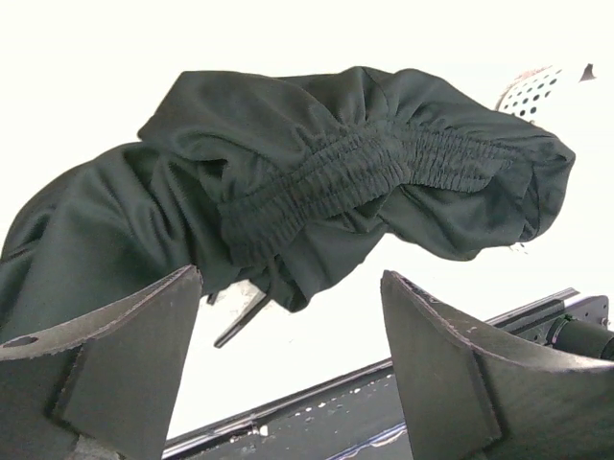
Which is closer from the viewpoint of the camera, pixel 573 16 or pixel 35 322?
pixel 35 322

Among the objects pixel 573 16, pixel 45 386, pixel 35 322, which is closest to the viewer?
pixel 45 386

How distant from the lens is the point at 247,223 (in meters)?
0.216

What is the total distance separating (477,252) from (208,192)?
0.244 meters

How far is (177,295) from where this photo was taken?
0.123 meters

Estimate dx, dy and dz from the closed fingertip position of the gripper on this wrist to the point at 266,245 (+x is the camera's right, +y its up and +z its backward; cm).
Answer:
(-1.7, 1.0, -7.4)

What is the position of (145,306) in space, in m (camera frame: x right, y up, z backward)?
(-0.043, -0.020, -0.100)

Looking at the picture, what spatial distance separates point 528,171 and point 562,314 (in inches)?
10.27

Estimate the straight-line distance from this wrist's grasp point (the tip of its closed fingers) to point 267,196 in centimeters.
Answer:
7.5

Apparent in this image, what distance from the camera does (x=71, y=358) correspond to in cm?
6.8

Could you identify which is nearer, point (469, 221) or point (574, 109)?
point (469, 221)

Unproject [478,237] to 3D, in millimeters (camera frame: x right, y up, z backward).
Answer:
(141, -4, -305)

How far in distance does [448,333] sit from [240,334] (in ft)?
0.822

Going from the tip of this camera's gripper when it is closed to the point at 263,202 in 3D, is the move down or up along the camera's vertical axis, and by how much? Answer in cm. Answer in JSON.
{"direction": "up", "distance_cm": 3.4}

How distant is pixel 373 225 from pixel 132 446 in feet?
0.794

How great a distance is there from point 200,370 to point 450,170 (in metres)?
0.259

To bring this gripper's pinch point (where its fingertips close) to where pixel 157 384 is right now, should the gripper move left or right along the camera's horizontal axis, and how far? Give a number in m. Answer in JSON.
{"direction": "left", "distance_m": 0.037}

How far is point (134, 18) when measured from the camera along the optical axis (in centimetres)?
25.0

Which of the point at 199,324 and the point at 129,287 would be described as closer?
the point at 129,287

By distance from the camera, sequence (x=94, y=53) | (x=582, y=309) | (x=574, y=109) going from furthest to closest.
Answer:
(x=582, y=309)
(x=574, y=109)
(x=94, y=53)

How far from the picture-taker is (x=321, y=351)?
13.56 inches

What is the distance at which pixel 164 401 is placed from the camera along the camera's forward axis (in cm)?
11.3

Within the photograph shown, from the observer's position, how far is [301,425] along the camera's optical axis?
344 millimetres

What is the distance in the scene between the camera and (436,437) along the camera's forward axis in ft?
0.284

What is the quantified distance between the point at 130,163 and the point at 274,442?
266mm

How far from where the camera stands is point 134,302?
10.2cm

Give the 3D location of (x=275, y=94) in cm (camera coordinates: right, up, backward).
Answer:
(-1.8, 8.3, -22.6)
